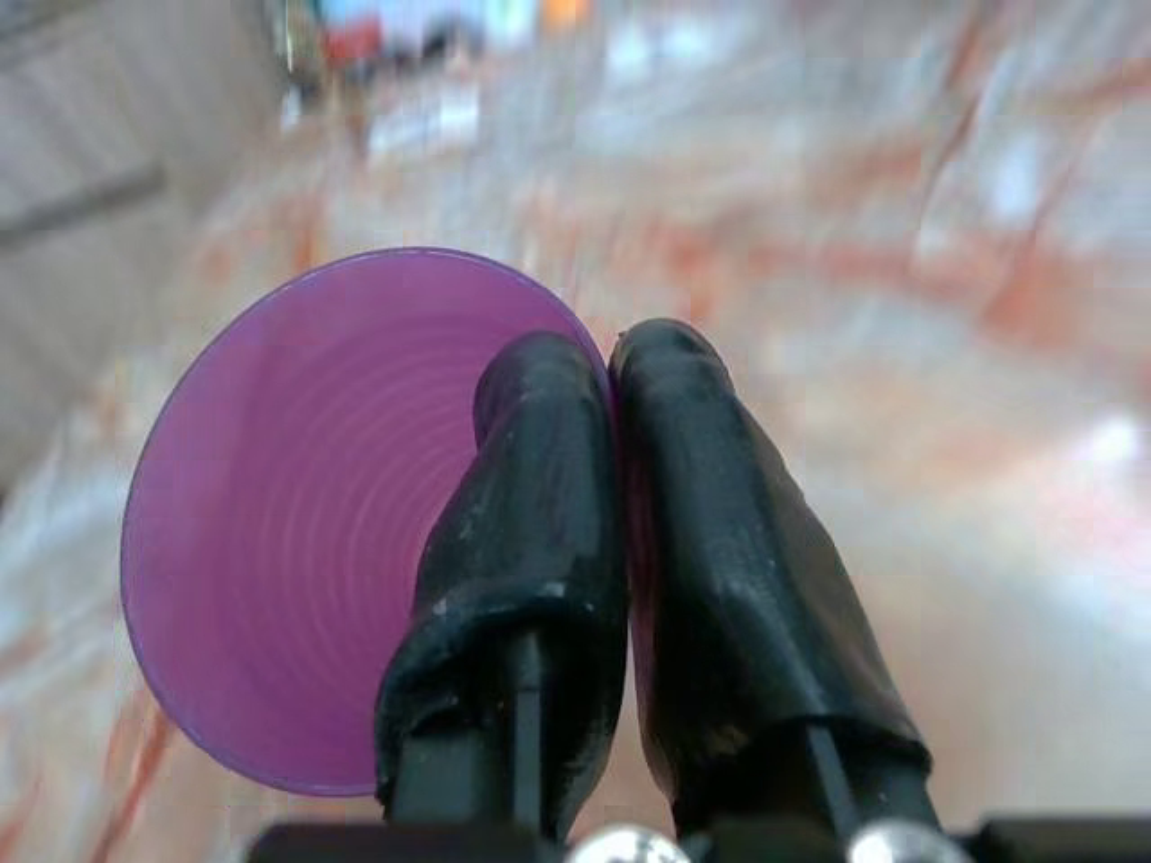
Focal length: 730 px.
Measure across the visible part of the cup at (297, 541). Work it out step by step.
Physical span ≈ 7.2 cm
Edge pixels: (195, 742), (446, 250)
Span in the image = sqrt((446 - 195)^2 + (742 - 250)^2) = 552 px
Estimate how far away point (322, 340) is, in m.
0.109
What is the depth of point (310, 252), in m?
0.488
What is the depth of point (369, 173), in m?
0.580
